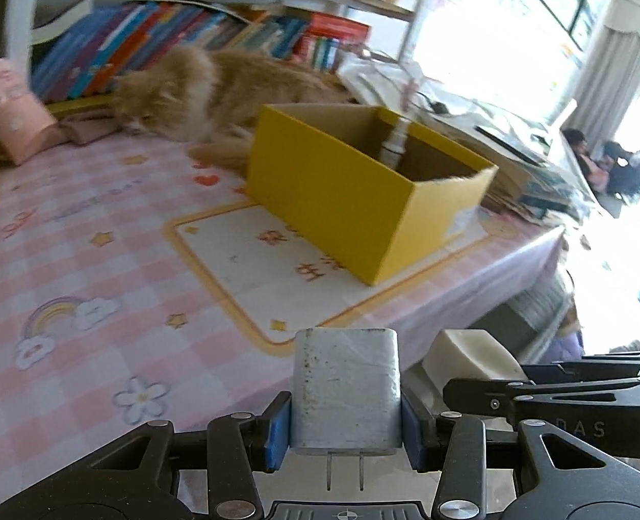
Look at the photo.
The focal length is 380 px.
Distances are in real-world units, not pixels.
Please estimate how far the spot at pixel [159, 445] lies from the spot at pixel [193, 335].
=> They're about 21.4cm apart.
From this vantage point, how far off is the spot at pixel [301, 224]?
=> About 42.6cm from the camera.
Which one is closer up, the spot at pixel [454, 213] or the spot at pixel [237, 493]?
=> Looks like the spot at pixel [237, 493].
